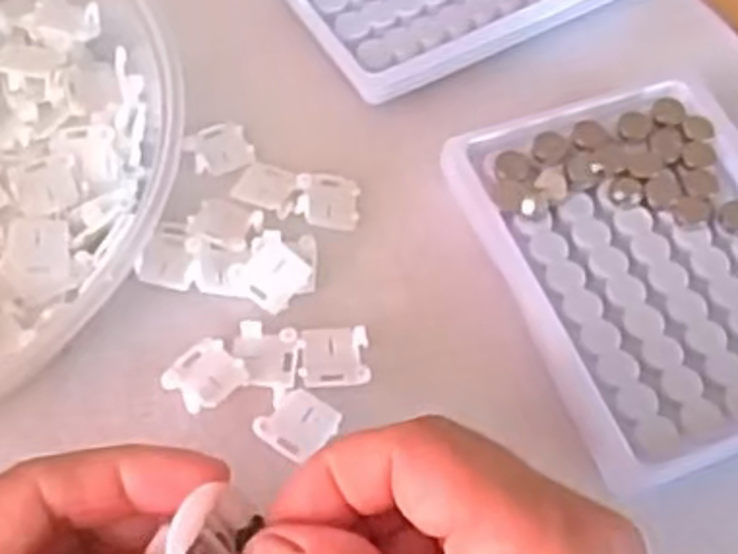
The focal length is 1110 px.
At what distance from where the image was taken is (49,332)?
1.046 feet

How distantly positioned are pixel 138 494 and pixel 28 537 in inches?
1.01

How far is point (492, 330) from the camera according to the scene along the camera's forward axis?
1.143 ft

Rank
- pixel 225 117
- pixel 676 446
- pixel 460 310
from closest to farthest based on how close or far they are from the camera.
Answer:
1. pixel 676 446
2. pixel 460 310
3. pixel 225 117

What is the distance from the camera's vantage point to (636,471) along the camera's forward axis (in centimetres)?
31.5

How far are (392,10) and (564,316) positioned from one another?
14.0 cm

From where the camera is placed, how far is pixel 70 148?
354 millimetres

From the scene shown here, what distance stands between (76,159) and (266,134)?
0.226 ft

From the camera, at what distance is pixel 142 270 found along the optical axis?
1.145 feet

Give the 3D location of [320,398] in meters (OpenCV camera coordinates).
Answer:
(-0.015, 0.037, 0.334)

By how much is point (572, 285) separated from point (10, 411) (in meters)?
0.18

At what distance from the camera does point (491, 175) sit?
363 millimetres

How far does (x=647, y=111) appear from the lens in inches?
14.92

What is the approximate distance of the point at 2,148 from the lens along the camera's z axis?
1.155 ft

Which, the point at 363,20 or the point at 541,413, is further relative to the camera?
the point at 363,20

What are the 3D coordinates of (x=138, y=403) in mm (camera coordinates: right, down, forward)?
(-70, 38, 331)

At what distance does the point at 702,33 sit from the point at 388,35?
0.12 m

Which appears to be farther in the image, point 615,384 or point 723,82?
point 723,82

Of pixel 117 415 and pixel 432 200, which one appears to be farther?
pixel 432 200

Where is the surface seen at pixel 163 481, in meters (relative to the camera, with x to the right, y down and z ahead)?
(-0.047, 0.046, 0.249)

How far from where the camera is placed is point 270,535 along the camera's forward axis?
241 millimetres

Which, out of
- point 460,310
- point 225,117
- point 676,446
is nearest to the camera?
point 676,446
